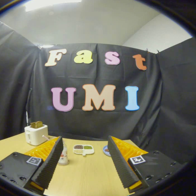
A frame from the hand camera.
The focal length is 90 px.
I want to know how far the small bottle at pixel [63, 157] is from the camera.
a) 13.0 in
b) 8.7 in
a
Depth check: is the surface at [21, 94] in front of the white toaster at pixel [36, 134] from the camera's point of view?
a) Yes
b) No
b
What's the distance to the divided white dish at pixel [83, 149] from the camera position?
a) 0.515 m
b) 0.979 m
a
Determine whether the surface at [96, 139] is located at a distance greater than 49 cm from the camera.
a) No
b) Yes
b
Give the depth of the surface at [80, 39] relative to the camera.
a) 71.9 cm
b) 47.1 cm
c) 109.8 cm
c
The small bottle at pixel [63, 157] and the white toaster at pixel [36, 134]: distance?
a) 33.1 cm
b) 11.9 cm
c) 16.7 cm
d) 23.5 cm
a
